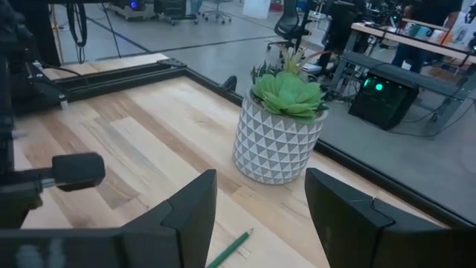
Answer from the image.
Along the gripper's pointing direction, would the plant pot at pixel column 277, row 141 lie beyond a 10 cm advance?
Yes
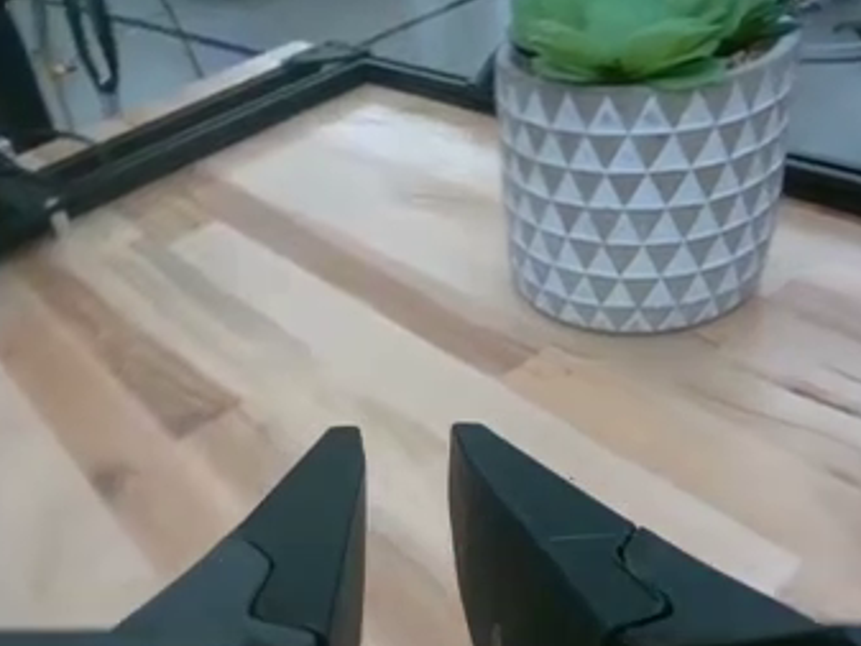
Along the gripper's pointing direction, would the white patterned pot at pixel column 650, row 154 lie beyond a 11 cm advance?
Yes
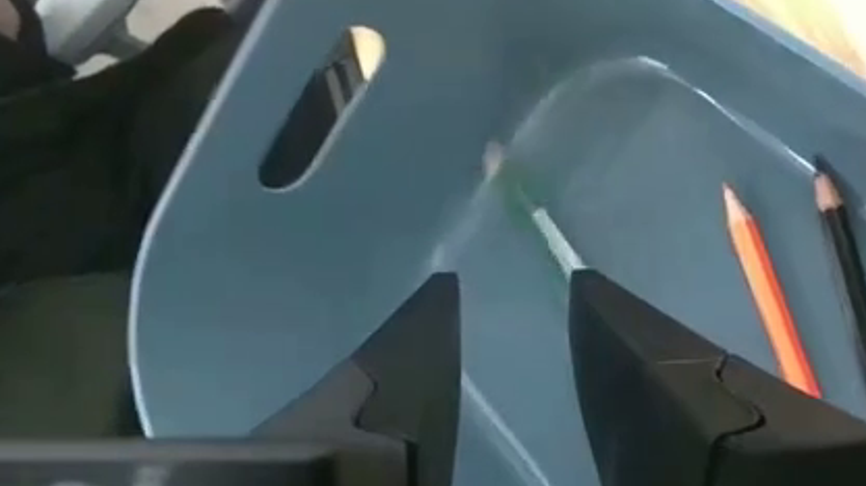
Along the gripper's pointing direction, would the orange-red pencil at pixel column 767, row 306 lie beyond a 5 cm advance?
Yes
